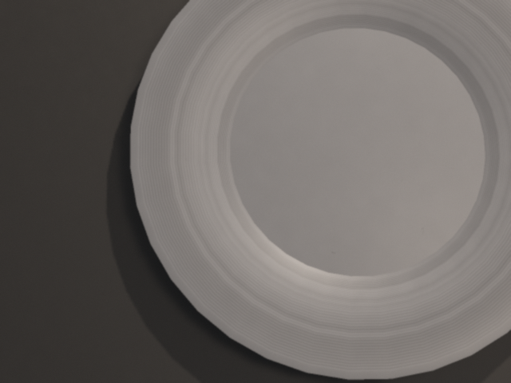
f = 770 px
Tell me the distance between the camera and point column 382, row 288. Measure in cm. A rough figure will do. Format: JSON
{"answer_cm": 33}
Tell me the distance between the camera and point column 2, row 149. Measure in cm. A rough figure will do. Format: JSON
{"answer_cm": 35}
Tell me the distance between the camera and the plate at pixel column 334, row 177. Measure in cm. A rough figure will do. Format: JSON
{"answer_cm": 34}
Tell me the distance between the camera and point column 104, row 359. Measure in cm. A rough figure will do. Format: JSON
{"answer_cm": 33}
